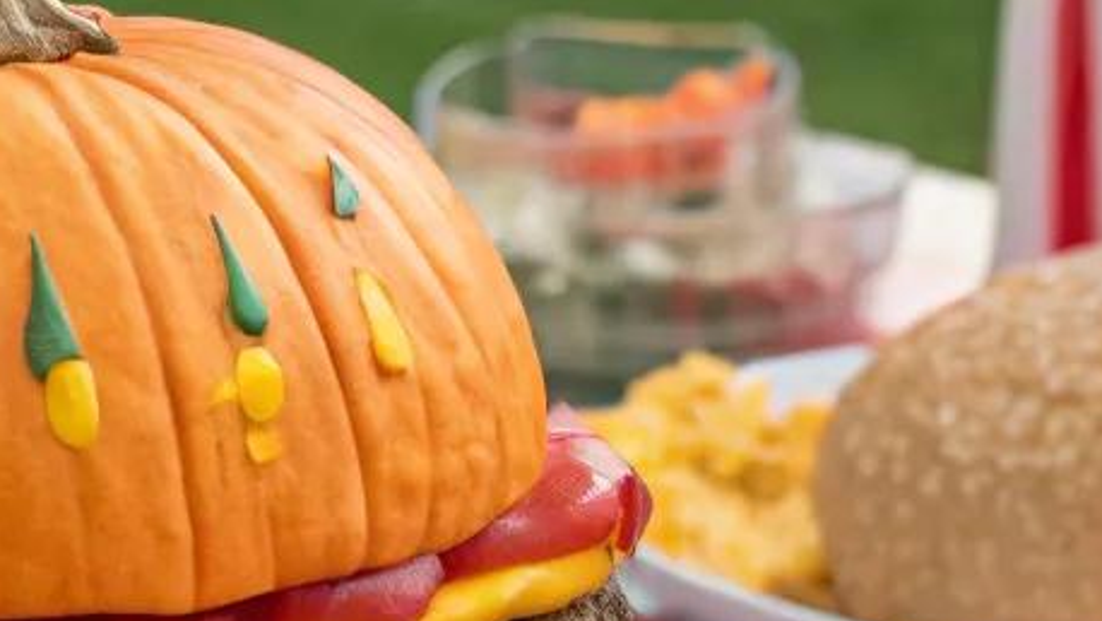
[request] Depth of the glass bowl located at column 662, row 196 from the viewer in cm?
[reply] 128.5
[request] Which one is closer to the lens, pixel column 193, row 292 or pixel column 1081, row 116, in this image?
[reply] pixel column 193, row 292
[request] Guess how far pixel column 492, row 439 is from the lens. [cm]
[reply] 83.3
